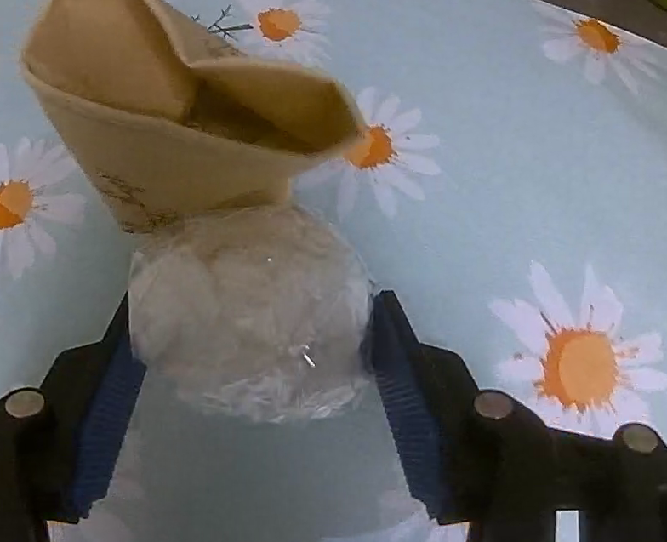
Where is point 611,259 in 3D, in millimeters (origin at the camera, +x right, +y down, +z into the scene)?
(95, 0, 161)

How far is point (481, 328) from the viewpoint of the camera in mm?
152

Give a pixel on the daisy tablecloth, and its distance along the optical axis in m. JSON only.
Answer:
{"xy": [560, 125], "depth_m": 0.184}

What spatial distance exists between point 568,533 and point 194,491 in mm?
105

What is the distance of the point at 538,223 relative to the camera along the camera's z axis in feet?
0.55

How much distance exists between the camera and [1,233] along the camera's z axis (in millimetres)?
162

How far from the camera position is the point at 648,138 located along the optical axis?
0.18 metres

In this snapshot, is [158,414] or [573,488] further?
[158,414]

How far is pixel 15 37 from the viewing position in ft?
0.68

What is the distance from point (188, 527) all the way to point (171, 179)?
0.308ft

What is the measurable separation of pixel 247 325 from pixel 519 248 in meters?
0.10

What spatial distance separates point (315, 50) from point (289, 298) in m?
0.14

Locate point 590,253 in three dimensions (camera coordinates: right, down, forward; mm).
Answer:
(87, -3, 162)

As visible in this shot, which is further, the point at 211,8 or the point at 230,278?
the point at 211,8

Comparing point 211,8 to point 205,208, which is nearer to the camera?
point 205,208

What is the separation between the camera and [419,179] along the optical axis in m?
0.17

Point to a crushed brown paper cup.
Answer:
(177, 125)

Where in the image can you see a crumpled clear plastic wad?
[245, 287]

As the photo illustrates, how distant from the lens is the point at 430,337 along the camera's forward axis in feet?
0.50

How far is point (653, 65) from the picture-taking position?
20.0cm
